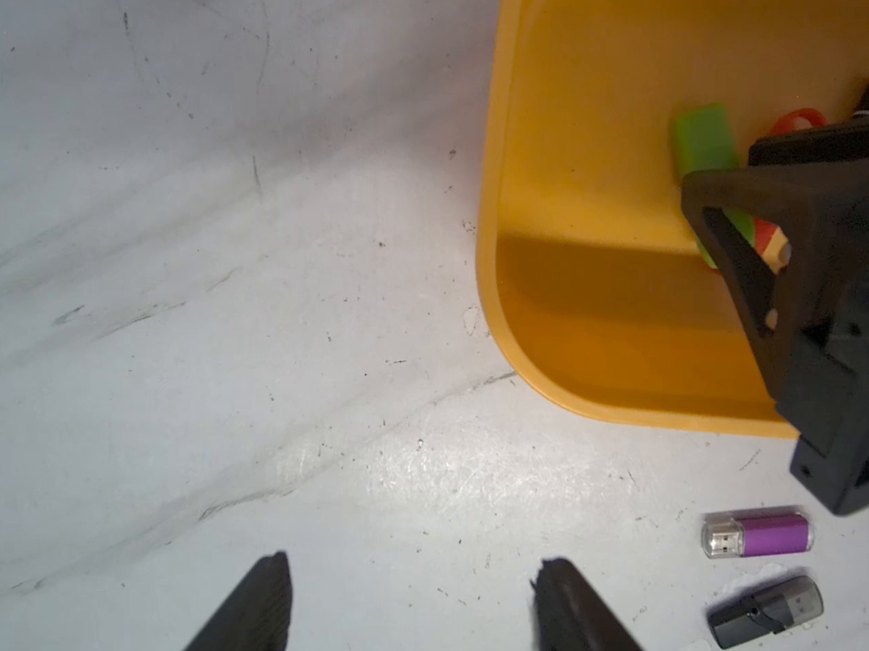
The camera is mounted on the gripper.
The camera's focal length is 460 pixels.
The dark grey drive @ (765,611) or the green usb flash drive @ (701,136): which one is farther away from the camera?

dark grey drive

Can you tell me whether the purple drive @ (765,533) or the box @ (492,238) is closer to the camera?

box

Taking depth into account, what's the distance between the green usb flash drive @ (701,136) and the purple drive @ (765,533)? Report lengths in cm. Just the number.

17.7

